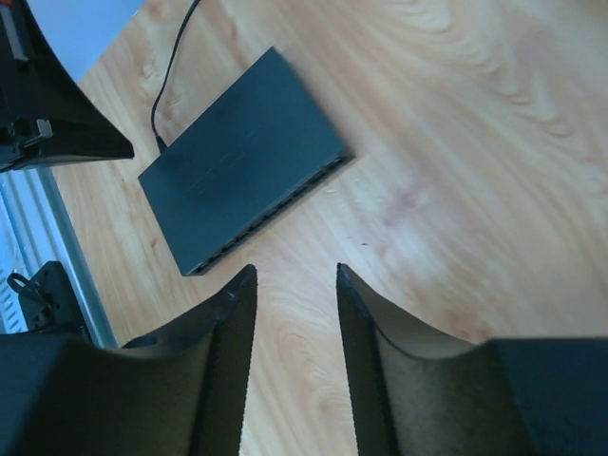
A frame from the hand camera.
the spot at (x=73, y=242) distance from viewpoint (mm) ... 386
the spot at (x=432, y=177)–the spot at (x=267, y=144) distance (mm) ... 114
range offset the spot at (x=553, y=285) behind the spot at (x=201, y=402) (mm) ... 136
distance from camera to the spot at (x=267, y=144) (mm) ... 261
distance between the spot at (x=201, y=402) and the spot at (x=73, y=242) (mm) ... 388
